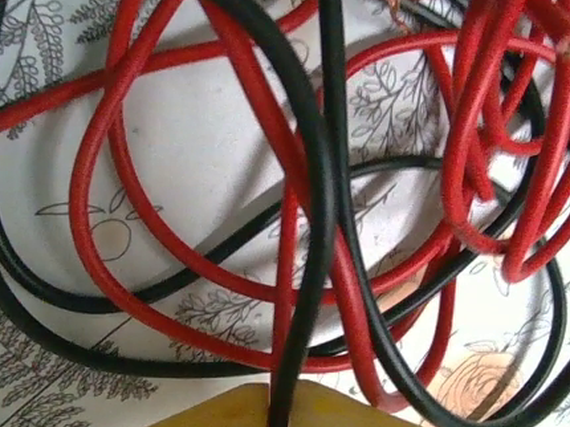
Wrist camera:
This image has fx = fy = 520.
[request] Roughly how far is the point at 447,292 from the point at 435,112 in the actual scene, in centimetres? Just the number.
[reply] 4.2
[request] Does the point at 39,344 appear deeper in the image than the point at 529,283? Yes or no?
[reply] No.
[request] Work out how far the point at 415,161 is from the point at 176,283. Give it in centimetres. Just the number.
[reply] 5.7
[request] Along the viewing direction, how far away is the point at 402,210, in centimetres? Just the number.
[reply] 11.7
